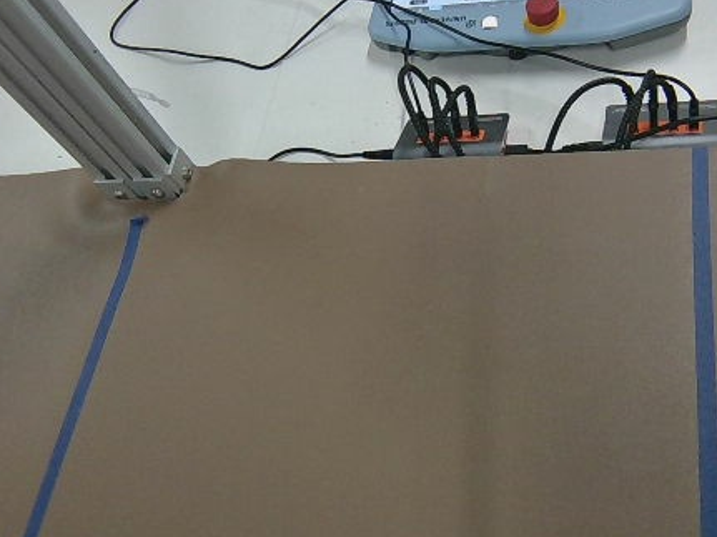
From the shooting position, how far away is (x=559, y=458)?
0.416 metres

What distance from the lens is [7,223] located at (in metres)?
0.643

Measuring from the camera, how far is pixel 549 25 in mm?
665

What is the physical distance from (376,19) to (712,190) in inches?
15.64

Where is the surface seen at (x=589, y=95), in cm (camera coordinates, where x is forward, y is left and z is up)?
(65.4, -20.2, 15.1)

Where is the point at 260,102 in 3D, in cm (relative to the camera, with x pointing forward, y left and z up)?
(78.0, 9.8, 16.7)

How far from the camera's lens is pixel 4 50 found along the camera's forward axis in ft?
1.570

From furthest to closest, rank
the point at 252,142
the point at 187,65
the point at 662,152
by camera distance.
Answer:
the point at 187,65, the point at 252,142, the point at 662,152

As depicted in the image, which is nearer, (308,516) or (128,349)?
(308,516)

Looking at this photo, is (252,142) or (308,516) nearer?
(308,516)

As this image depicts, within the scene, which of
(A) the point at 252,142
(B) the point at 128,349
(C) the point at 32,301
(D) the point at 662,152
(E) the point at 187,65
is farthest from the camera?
(E) the point at 187,65

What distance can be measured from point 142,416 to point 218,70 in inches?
17.23

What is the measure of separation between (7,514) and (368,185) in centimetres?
31.7

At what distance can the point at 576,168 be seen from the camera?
502mm

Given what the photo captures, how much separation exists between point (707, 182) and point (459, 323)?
0.181m

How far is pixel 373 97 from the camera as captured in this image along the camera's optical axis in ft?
2.409

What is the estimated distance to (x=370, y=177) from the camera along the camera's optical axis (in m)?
0.552

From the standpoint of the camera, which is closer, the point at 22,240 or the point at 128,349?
the point at 128,349

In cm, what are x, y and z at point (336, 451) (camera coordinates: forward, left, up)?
(45.9, 1.2, -10.8)

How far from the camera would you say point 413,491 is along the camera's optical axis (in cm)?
43.3

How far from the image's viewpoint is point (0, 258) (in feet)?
2.052

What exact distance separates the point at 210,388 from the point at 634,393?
0.869 ft

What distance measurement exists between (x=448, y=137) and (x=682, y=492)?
1.107ft
